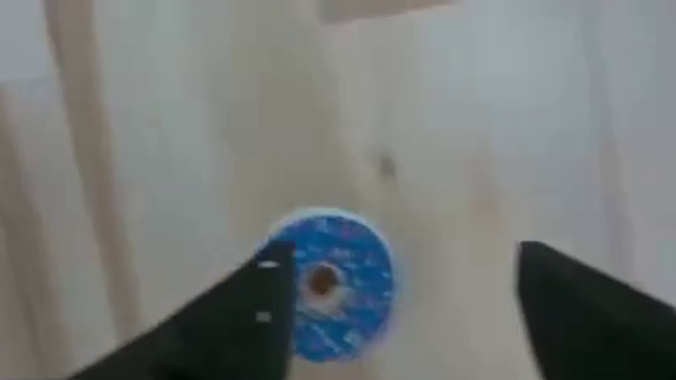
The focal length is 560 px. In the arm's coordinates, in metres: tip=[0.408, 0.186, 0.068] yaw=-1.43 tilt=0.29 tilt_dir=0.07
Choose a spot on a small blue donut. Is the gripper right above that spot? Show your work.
Small blue donut: at (325, 283)
Going straight down, the gripper lands at: (378, 203)
Offset right in the picture: about -0.018 m
Offset up in the picture: about -0.023 m
Picture right, in the arm's axes = (cos(yaw), sin(yaw)) = (cos(-1.43), sin(-1.43)) = (0.140, -0.990)
Picture up, in the arm's axes = (-sin(yaw), cos(yaw)) = (0.990, 0.140)
Move = offset right * picture right + offset up * picture up = -0.018 * (0.140, -0.990) + (-0.023) * (0.990, 0.140) = (-0.025, 0.015) m
New position = tip + move = (0.408, 0.186) + (-0.025, 0.015) = (0.383, 0.201) m
Distance to move = sqrt((-0.025)^2 + 0.015^2) = 0.029 m
Lined up (within 0.02 m)? 0.029 >= 0.02, so no
